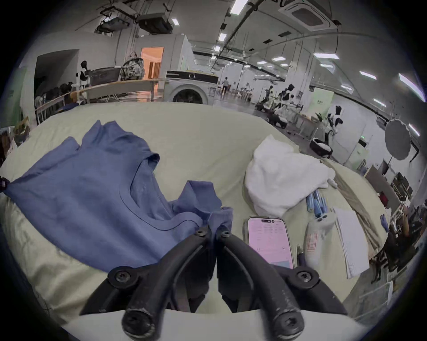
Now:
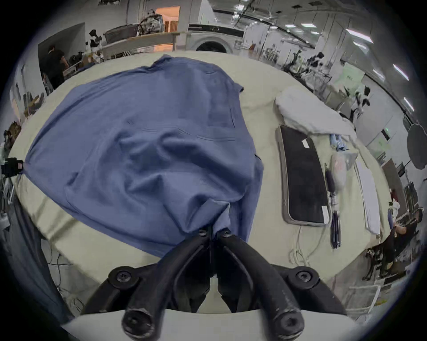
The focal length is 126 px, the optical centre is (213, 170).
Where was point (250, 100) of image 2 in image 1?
[218, 185]
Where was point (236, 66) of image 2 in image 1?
[207, 127]
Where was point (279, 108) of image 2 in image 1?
[249, 193]
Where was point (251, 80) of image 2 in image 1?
[222, 148]
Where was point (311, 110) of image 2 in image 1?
[285, 176]
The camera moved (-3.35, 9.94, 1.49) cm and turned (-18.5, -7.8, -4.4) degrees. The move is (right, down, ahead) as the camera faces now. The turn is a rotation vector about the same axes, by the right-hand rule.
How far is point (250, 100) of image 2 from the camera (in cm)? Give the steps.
Same point in image 1: (218, 185)
Lens distortion: too large to triangulate
Depth ≈ 23.3 cm
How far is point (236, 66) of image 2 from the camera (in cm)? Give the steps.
Same point in image 1: (207, 127)
Lens distortion: too large to triangulate
Depth ≈ 38.9 cm
